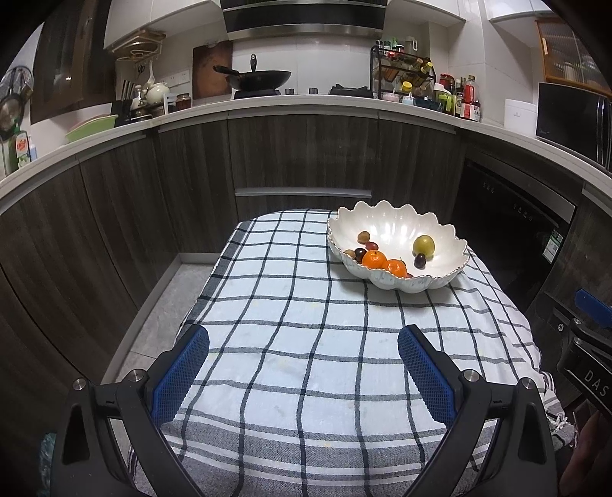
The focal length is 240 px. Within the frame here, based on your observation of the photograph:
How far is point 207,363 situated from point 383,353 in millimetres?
232

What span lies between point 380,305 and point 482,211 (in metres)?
0.695

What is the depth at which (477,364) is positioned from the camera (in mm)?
242

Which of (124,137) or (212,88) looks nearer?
(124,137)

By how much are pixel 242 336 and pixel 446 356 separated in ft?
0.924

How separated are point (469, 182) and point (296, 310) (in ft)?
2.924

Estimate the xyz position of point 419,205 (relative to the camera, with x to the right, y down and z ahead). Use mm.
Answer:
(527, -250, 952)

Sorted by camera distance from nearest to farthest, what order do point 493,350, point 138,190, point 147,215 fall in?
point 493,350
point 138,190
point 147,215

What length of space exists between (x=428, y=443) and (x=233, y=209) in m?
1.047

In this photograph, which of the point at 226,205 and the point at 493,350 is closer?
the point at 493,350

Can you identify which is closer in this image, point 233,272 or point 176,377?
point 176,377

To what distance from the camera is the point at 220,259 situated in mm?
445

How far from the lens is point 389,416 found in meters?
0.208

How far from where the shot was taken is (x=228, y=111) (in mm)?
752

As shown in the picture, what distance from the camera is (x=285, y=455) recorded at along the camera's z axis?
0.177 meters

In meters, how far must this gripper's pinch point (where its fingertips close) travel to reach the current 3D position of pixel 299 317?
0.216

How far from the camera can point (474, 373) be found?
6.1 cm

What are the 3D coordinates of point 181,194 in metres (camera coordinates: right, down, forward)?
(-0.566, -0.308, 0.970)

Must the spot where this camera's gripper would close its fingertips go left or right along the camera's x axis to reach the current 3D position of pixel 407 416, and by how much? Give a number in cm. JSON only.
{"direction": "right", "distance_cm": 11.9}

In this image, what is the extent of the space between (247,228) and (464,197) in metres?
0.880

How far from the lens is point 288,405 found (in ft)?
0.751

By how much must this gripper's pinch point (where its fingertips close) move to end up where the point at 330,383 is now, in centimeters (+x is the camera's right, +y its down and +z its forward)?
(3.4, 11.2, 12.1)

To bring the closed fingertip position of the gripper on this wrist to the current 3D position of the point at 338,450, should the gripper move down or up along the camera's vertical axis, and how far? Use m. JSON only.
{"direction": "down", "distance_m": 0.160}

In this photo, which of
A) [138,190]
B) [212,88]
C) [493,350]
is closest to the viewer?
[493,350]

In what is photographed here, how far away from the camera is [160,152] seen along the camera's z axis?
841 millimetres

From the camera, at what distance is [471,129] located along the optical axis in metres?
0.629

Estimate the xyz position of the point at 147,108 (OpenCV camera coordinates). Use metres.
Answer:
(-0.971, -0.950, 0.996)
